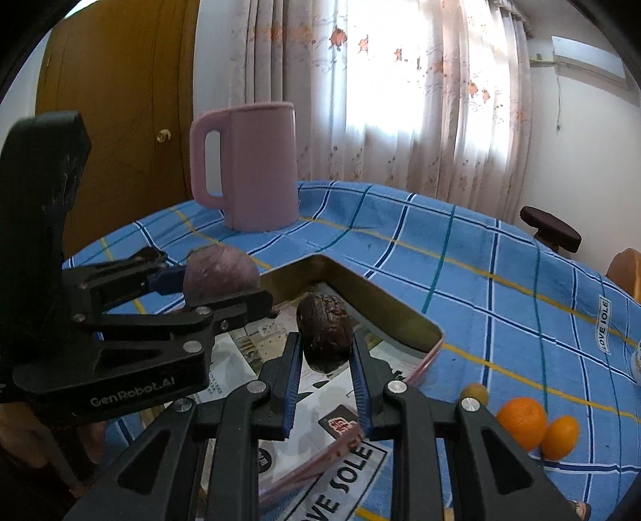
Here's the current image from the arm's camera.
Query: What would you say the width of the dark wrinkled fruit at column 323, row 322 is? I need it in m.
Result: About 0.02 m, judging by the image.
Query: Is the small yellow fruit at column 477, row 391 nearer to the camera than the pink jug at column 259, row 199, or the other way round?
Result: The small yellow fruit is closer to the camera.
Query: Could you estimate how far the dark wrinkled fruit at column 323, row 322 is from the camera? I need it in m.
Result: Roughly 0.10 m.
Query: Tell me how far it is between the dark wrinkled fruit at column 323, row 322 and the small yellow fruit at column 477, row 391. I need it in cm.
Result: It's about 14 cm.
